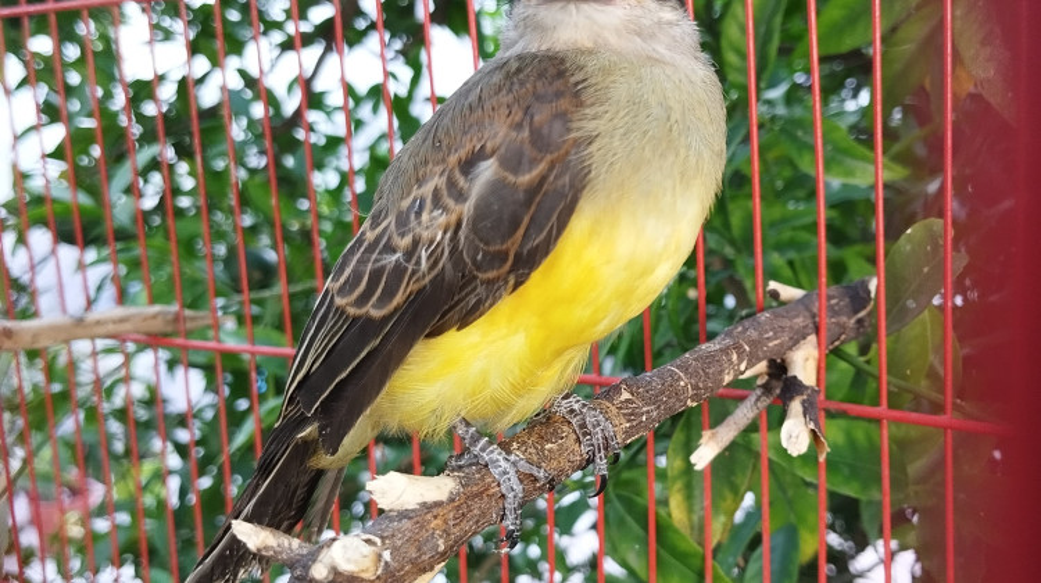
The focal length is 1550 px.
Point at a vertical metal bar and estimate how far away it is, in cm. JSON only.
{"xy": [34, 288], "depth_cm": 48.2}
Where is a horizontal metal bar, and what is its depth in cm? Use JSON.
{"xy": [829, 404], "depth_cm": 37.9}
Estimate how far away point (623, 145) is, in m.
0.350
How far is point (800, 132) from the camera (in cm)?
43.2
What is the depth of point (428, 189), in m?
0.365
